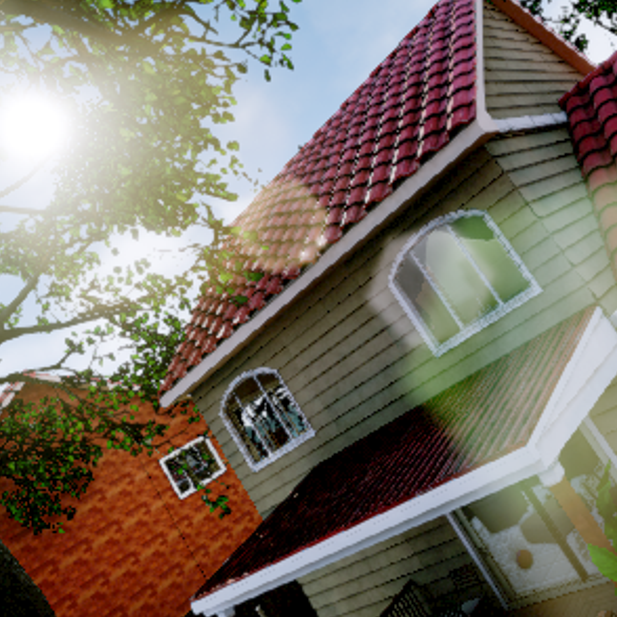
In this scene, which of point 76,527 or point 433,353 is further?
point 76,527

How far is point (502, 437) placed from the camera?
247 inches

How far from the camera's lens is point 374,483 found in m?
8.23

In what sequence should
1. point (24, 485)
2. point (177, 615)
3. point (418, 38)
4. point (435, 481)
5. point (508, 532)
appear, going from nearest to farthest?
point (435, 481) < point (418, 38) < point (508, 532) < point (24, 485) < point (177, 615)

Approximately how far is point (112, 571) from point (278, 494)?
8911 mm

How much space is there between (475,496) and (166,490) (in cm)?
1669

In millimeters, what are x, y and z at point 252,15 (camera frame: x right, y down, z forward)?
(-468, -2542, 5637)

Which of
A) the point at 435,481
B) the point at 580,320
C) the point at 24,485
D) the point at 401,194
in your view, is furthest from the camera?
the point at 24,485

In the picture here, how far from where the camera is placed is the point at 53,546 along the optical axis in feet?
62.0

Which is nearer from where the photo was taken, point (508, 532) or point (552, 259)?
point (552, 259)

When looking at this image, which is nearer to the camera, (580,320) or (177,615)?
(580,320)

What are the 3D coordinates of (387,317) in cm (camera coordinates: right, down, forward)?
(124, 11, 1029)

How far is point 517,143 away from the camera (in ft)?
30.4

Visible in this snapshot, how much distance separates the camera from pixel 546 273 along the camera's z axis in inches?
335

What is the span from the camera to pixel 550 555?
1121 centimetres

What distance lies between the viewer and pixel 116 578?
19475 mm

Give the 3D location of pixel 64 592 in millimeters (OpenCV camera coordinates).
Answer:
(-6265, 7273, 18548)

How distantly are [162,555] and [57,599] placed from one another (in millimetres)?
3093

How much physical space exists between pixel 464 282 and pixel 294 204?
3.56 metres

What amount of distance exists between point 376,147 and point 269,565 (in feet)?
20.0

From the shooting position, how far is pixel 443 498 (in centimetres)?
652

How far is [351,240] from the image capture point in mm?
9715

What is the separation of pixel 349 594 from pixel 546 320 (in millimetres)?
6645
